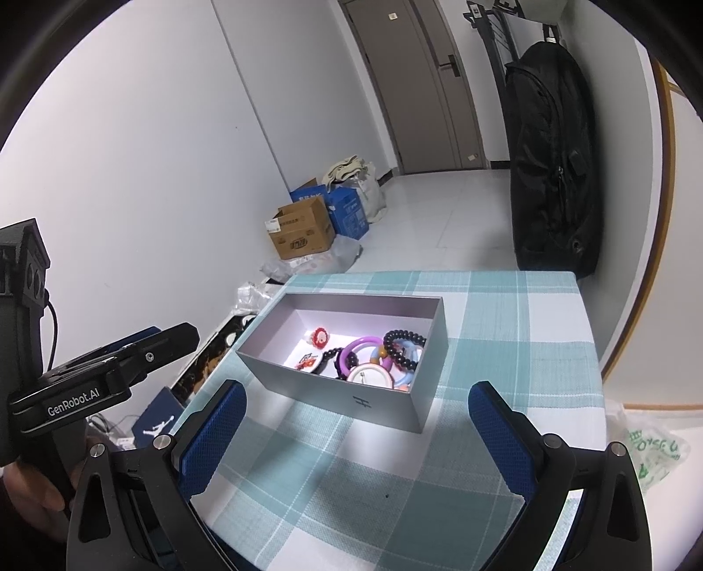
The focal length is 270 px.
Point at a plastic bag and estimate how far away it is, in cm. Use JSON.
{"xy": [342, 254], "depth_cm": 124.9}
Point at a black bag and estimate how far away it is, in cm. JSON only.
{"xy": [550, 121], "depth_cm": 23.5}
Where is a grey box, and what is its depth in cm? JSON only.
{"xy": [345, 314], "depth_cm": 28.8}
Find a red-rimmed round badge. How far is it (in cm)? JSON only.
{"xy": [318, 337], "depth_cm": 30.2}
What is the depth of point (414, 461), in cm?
17.8
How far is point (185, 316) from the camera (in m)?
0.96
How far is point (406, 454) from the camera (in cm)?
18.4
